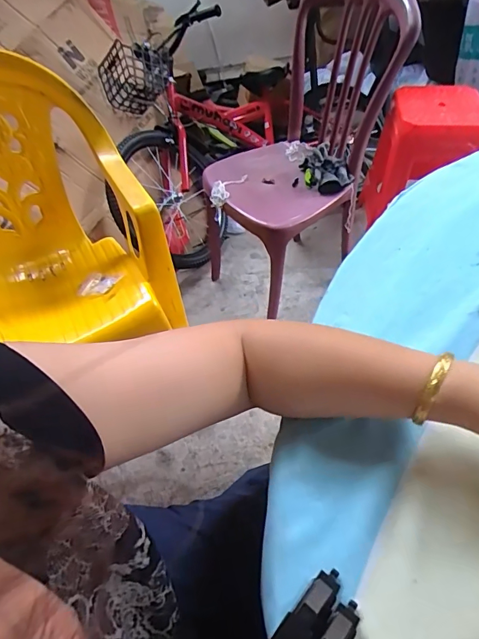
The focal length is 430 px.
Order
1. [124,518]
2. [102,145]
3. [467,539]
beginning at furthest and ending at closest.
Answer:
[102,145]
[467,539]
[124,518]

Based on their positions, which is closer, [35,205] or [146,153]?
[35,205]

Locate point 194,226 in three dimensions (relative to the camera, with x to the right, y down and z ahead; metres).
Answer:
(-0.182, -0.384, 1.814)

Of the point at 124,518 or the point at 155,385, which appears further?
the point at 155,385

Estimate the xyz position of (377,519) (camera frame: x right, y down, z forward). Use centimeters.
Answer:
(9.9, 14.4, 29.7)

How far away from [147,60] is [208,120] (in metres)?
0.31

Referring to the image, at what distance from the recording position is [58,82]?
1.13m

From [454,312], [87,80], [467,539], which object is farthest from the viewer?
[87,80]

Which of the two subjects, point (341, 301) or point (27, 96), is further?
point (27, 96)

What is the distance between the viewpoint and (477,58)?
1895 millimetres

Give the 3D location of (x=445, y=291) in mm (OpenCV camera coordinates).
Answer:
(215, -29, 429)

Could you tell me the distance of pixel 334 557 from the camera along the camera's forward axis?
0.28 metres

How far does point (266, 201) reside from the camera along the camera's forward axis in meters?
1.28

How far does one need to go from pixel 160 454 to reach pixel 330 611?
3.386 ft

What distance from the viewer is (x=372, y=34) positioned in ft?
4.00

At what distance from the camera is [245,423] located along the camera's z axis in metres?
1.26

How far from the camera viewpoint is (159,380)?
319 millimetres

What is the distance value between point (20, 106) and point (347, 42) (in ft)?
3.14

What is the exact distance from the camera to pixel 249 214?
4.019 feet

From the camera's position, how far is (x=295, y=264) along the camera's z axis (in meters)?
1.78

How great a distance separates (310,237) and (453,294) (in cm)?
145.2

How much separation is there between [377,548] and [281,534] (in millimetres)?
67

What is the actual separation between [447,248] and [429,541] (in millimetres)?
312
